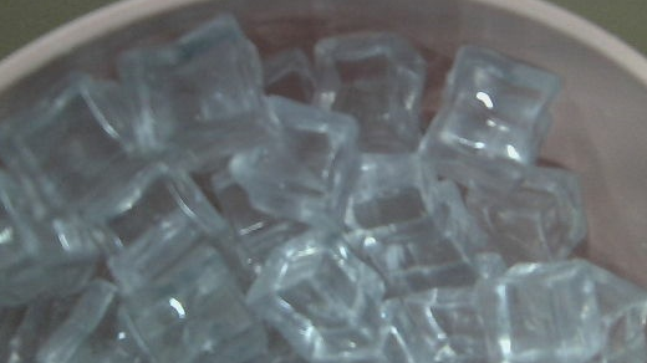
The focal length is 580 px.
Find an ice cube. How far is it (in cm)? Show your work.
Pixel: (539, 310)
Opposite edges: (485, 333), (599, 310)
Apparent span = sqrt((599 - 485)^2 + (333 - 310)^2) = 116 px
Actual span: about 2.8 cm
Depth = focal length * actual span / apparent span = 580 * 2.8 / 116 = 14.0 cm
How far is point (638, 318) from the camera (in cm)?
14.6
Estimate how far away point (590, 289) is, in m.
0.142
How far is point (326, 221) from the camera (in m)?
0.140
